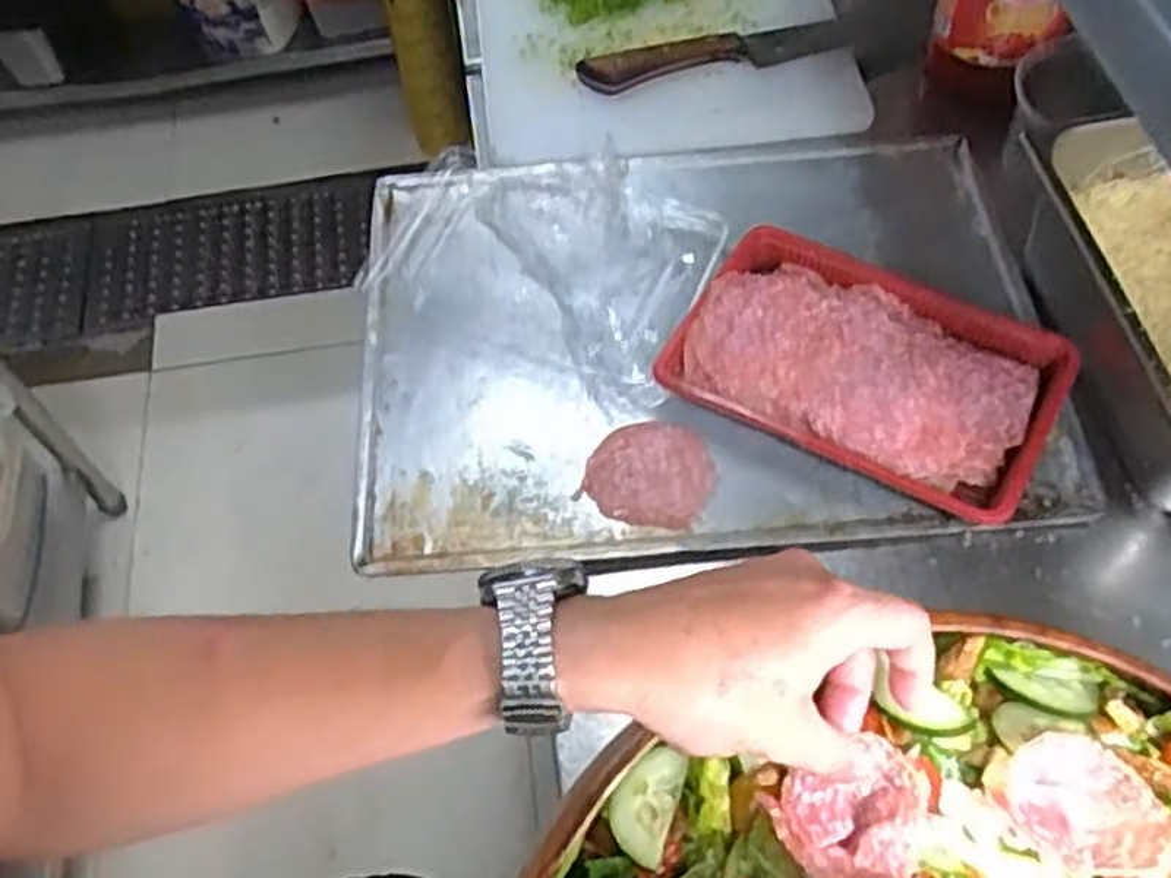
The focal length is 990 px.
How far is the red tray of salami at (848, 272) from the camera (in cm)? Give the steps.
Edges: (701, 296), (1045, 445)
Actual span ≈ 24.2 cm
Apparent span = √((1045 − 701)² + (445 − 296)²) = 375 px
Distance = focal length × actual span ÷ apparent span = 990 × 24.2 ÷ 375 = 63.9 cm
